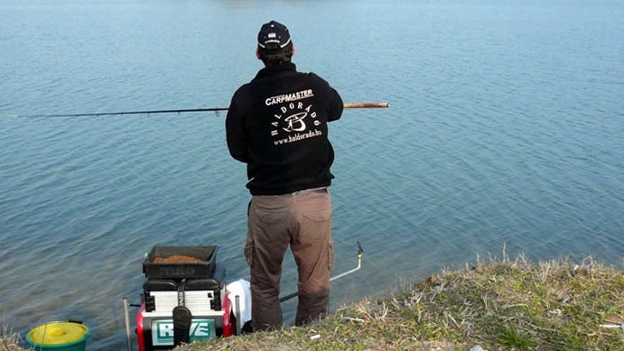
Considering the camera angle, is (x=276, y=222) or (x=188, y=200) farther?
(x=188, y=200)

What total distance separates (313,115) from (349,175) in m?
8.47

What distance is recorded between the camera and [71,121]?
17151 mm

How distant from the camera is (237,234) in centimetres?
1039

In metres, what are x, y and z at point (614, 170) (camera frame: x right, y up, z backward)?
(5.36, 0.08, -13.33)

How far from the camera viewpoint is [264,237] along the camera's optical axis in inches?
187

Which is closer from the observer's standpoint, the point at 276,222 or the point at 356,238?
the point at 276,222

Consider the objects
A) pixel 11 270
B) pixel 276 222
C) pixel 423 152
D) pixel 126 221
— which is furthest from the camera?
pixel 423 152

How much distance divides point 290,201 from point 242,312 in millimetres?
1439

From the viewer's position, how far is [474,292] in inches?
185

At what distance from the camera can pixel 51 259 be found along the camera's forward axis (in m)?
9.32

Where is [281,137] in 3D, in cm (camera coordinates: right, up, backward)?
(-19, 23, -455)

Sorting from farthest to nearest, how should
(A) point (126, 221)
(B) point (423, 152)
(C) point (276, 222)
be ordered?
(B) point (423, 152), (A) point (126, 221), (C) point (276, 222)

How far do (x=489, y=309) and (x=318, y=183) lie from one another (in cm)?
127

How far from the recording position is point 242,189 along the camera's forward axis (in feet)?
40.3

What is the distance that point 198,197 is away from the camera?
1191cm

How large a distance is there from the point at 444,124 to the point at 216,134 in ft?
16.7

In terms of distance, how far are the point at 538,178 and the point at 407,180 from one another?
229 cm

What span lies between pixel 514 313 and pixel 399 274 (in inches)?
188

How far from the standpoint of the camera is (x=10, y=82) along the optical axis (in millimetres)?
21467

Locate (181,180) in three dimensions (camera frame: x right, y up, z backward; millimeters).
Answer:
(-2224, -77, -12774)

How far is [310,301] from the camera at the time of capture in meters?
4.97

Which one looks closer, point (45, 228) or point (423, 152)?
point (45, 228)
